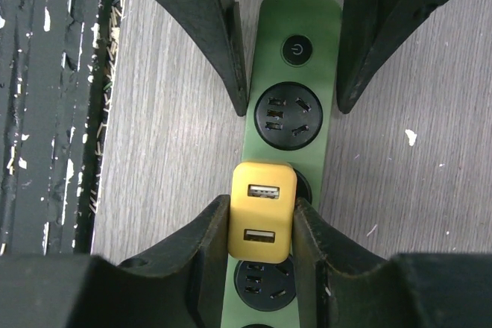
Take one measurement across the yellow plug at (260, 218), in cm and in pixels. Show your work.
Actual size ~ 3.9 cm
Endpoints: (257, 261), (266, 163)
Size in pixels = sqrt((266 - 257)**2 + (261 - 163)**2) = 98 px
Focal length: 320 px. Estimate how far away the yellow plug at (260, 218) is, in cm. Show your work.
Distance = focal length * actual size / size in pixels = 320 * 3.9 / 98 = 12.7 cm
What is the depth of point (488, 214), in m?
0.210
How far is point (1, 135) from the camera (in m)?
0.194
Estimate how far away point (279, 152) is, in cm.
17.3
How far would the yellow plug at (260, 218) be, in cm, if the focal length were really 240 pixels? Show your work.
Distance = focal length * actual size / size in pixels = 240 * 3.9 / 98 = 9.6 cm
